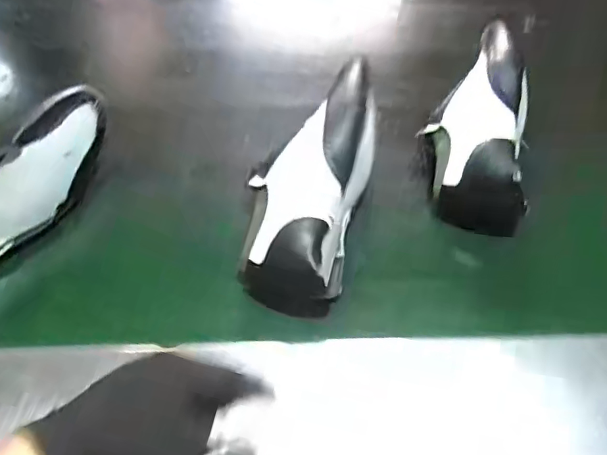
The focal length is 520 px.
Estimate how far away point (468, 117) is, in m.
0.56
